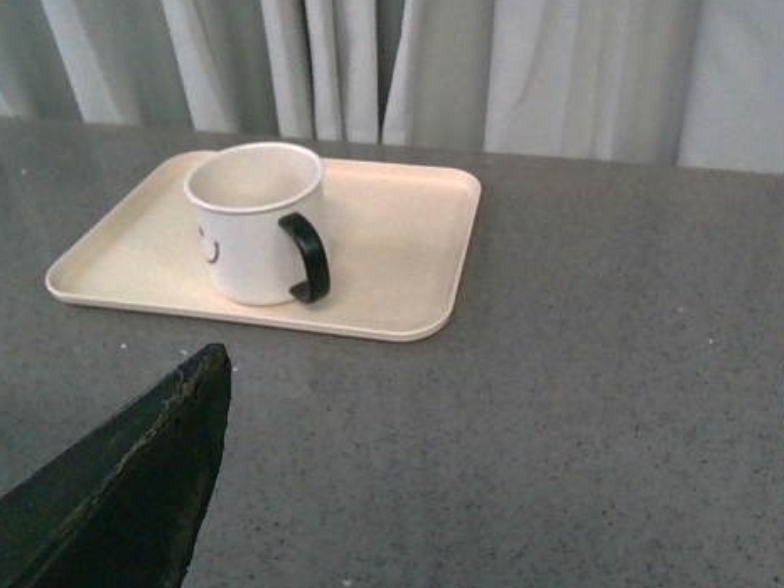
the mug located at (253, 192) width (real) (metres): 0.08
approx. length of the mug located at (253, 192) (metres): 0.12
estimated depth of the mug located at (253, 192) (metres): 0.51
